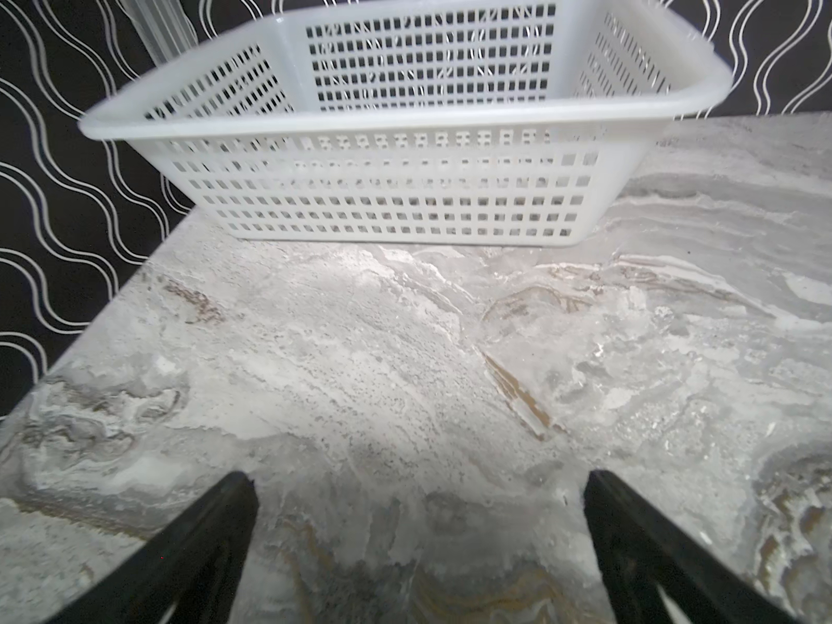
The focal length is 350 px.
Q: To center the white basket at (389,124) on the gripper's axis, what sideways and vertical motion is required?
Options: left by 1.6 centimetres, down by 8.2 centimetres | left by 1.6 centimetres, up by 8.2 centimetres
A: left by 1.6 centimetres, up by 8.2 centimetres
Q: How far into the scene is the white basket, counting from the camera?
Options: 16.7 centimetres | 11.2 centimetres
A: 16.7 centimetres
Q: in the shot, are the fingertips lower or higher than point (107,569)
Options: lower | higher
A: higher
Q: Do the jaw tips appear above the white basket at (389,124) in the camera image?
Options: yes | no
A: no
